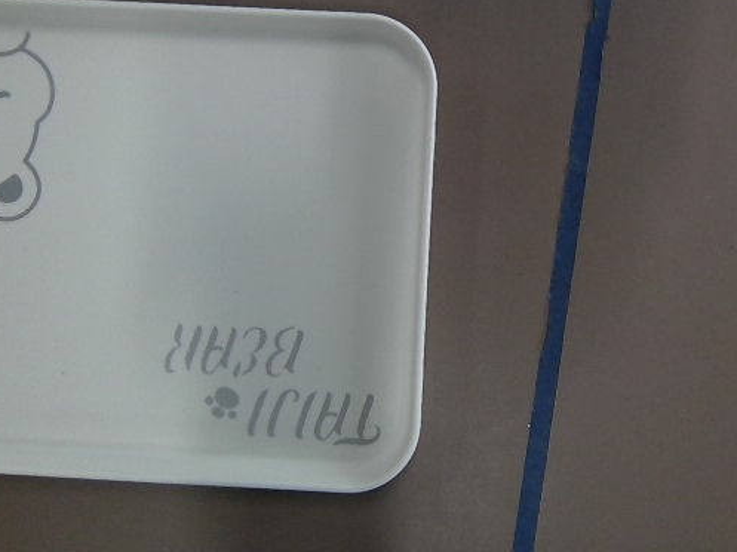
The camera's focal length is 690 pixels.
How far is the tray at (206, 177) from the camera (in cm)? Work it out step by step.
Actual span ≈ 22.7 cm
Edges: (187, 482), (210, 8)
Span in pixels = sqrt((210 - 187)^2 + (482 - 8)^2) = 475 px
Distance from the camera = focal length * actual span / span in pixels = 690 * 22.7 / 475 = 33.0 cm
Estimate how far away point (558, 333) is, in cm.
33.4
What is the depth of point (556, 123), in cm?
33.0
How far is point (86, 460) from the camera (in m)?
0.33
